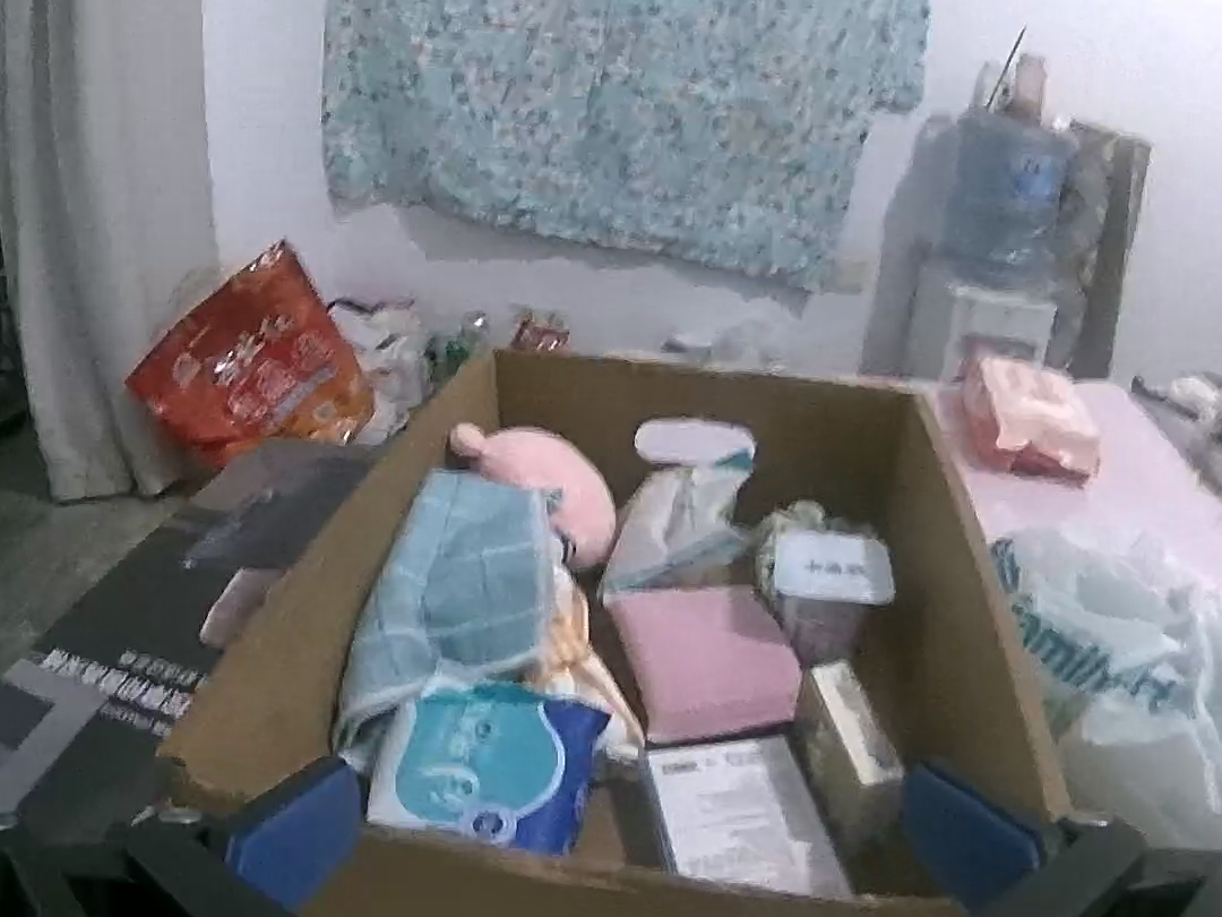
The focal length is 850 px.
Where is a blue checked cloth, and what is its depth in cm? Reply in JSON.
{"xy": [467, 579], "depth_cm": 37.4}
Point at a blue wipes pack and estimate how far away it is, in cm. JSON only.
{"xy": [490, 765], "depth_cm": 32.4}
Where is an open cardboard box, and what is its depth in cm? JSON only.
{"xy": [965, 522], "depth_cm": 37.6}
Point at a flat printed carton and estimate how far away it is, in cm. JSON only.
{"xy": [105, 658], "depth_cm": 50.8}
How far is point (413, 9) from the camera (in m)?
1.590
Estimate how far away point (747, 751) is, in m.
0.373
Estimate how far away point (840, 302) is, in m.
1.931
